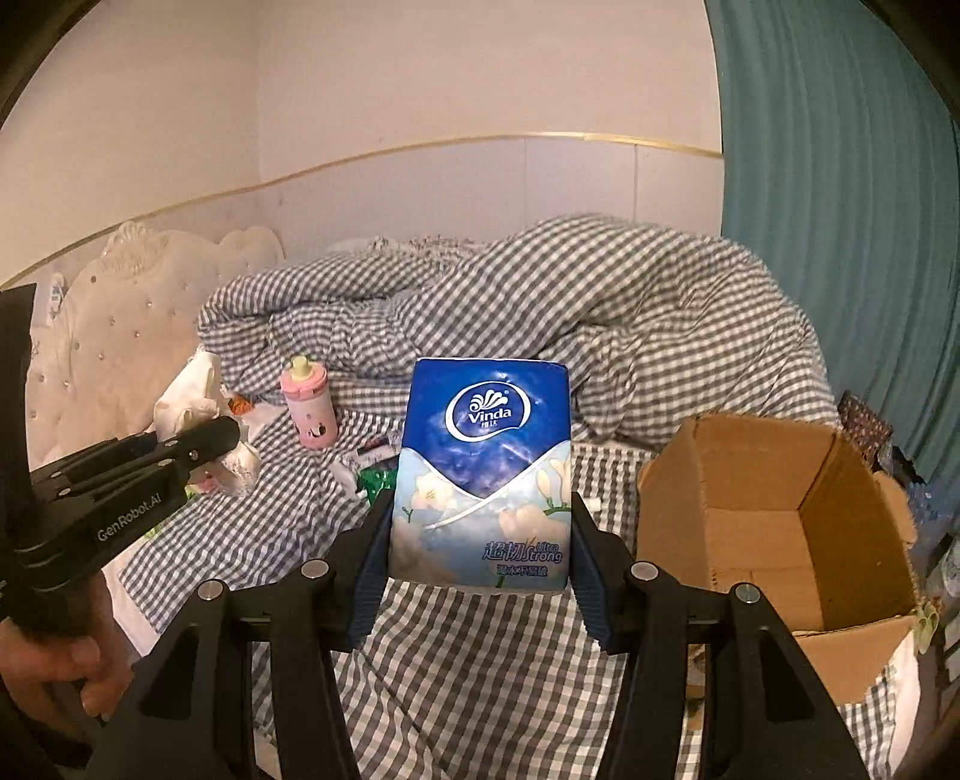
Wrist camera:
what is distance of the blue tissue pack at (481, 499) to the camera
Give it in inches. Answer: About 4.0 inches.
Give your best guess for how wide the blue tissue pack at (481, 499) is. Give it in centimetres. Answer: About 5.0 centimetres.
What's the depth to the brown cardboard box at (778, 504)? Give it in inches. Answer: About 15.0 inches.
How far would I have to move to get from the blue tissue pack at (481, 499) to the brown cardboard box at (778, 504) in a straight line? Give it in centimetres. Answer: About 51.7 centimetres.
